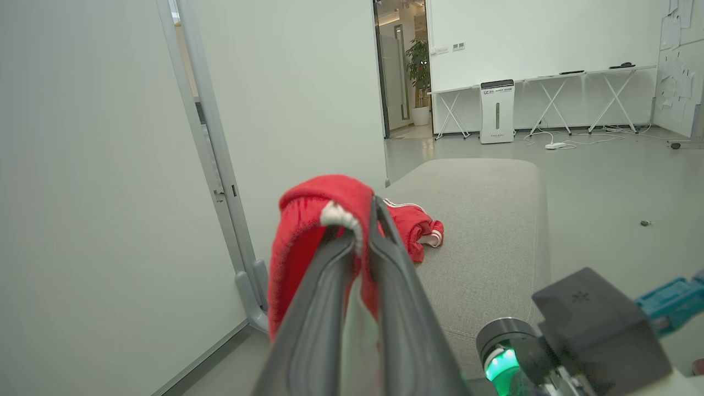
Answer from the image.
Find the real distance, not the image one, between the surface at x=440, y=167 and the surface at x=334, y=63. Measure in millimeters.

625

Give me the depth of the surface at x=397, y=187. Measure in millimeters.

958

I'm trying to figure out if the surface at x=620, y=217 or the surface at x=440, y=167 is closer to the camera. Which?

surface at x=440, y=167

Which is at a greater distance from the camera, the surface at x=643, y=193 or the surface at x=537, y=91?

surface at x=537, y=91

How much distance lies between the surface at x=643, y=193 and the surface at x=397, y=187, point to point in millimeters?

1705

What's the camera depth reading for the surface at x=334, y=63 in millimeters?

1124

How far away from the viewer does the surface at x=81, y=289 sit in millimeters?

515

